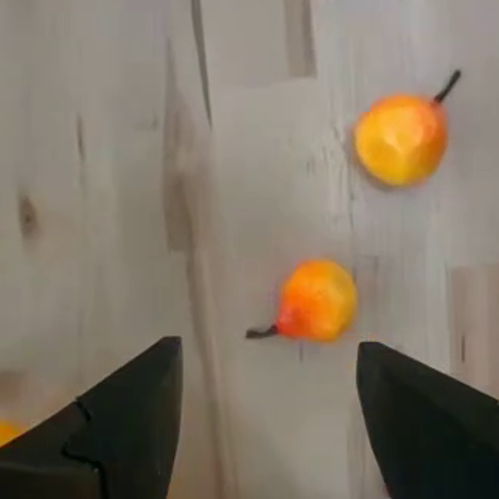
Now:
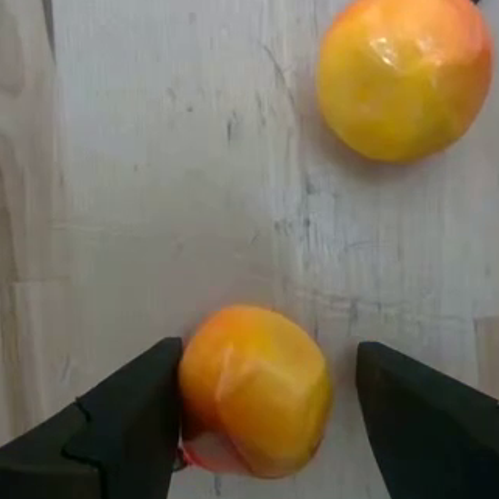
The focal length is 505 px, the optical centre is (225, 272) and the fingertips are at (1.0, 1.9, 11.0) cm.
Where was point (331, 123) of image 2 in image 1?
[364, 163]
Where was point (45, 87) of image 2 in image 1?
[207, 144]
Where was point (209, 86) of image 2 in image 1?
[297, 141]
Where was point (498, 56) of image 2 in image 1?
[452, 132]
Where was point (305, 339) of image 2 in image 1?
[347, 277]
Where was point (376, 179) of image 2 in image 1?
[391, 191]
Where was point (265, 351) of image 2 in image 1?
[328, 282]
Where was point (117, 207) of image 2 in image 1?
[247, 208]
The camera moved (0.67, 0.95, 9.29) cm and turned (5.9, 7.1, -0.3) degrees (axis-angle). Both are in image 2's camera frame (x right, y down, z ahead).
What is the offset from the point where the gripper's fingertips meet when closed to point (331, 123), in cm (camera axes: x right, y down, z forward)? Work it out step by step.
In image 1: (364, 163)
Lens distortion: small
With the camera's turn undone = (364, 163) rotated by (-5.9, -7.1, 0.3) degrees = (297, 219)
Shift in y = 219 - 123 = 96 px
Pixels from centre = 219 - 272 = -53 px
Depth = (focal length * move down - pixels from centre * move ahead) / shift = (505 * 0.95 - (-53) * 9.29) / 96 = (479.75 - (-492.37)) / 96 = 972.12 / 96 = 10.1 cm
Right of the camera = (x - centre x) * depth / focal length = (331 - 225) * 10.1 / 505 = 2.1 cm
Down from the camera = (y - centre y) * depth / focal length = (123 - 272) * 10.1 / 505 = -3.0 cm
From the fingertips = (right, down, depth) - fingertips = (2.1, -3.0, 10.1) - (1.0, 1.9, 11.0) = (1.1, -4.9, -0.9) cm
Between the fingers? no
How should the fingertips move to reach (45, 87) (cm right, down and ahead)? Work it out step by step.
In image 1: (207, 144)
Lens distortion: small
With the camera's turn undone = (207, 144) rotated by (-5.9, -7.1, 0.3) degrees = (145, 197)
Shift in y = 197 - 87 = 110 px
Pixels from centre = 197 - 272 = -75 px
Depth = (focal length * move down - pixels from centre * move ahead) / shift = (505 * 0.95 - (-75) * 9.29) / 110 = (479.75 - (-696.75)) / 110 = 1176.5 / 110 = 10.7 cm
Right of the camera = (x - centre x) * depth / focal length = (45 - 225) * 10.7 / 505 = -3.8 cm
Down from the camera = (y - centre y) * depth / focal length = (87 - 272) * 10.7 / 505 = -3.9 cm
From the fingertips = (right, down, depth) - fingertips = (-3.8, -3.9, 10.7) - (1.0, 1.9, 11.0) = (-4.8, -5.8, -0.3) cm
Between the fingers? no
